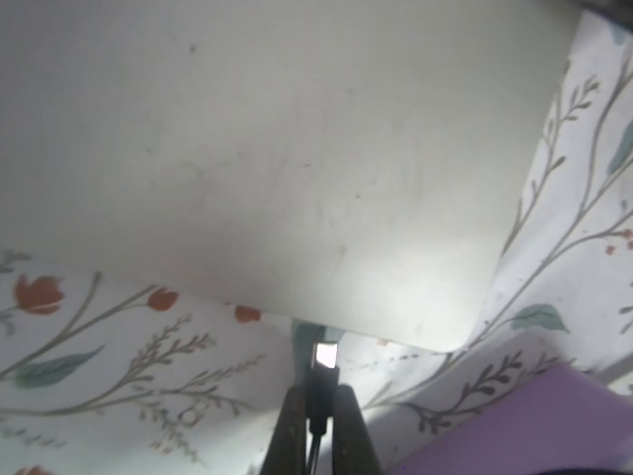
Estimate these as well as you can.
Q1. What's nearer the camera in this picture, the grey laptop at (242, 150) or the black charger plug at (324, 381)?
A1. grey laptop

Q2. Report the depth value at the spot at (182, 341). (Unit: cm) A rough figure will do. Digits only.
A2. 9

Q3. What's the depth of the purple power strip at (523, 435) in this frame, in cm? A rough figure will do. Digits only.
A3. 11

